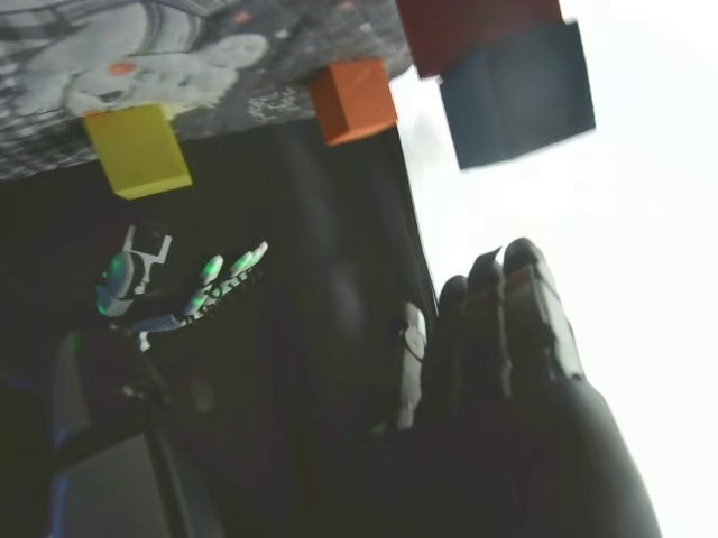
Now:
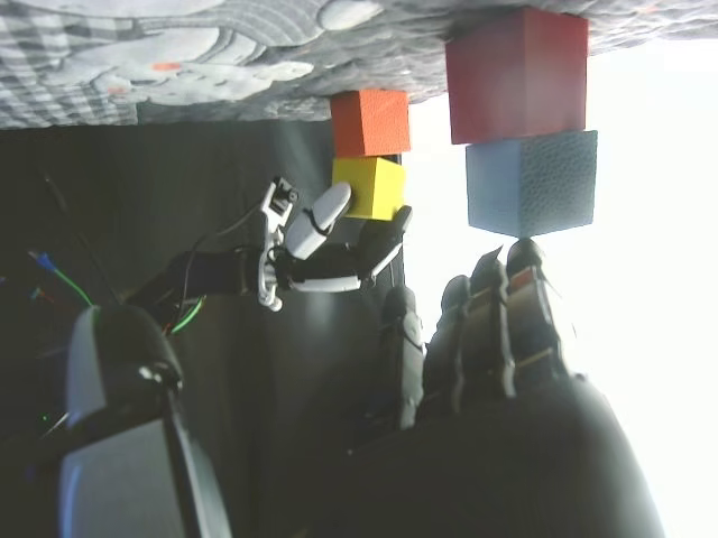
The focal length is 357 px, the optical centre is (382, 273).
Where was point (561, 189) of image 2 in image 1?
[547, 95]
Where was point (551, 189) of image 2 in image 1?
[535, 97]
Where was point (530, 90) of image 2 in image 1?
out of view
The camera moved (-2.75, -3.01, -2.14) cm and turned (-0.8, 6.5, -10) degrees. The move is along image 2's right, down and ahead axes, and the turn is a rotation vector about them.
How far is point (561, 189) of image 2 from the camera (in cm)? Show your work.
In image 1: (547, 95)
Lens distortion: small
With the camera's turn undone = (547, 95) rotated by (0.8, -6.5, 10) degrees = (528, 124)
Shift in y = 124 - 189 = -65 px
Pixels from centre = 124 - 273 = -149 px
Depth = (focal length * move down - pixels from centre * move ahead) / shift = (357 * (-3.01) - (-149) * (-2.14)) / (-65) = (-1074.57 - 318.86) / (-65) = -1393.43 / (-65) = 21.4 cm
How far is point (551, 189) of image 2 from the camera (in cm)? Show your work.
In image 1: (535, 97)
Lens distortion: small
With the camera's turn undone = (535, 97) rotated by (0.8, -6.5, 10) degrees = (517, 124)
Shift in y = 124 - 189 = -65 px
Pixels from centre = 124 - 273 = -149 px
Depth = (focal length * move down - pixels from centre * move ahead) / shift = (357 * (-3.01) - (-149) * (-2.14)) / (-65) = (-1074.57 - 318.86) / (-65) = -1393.43 / (-65) = 21.4 cm
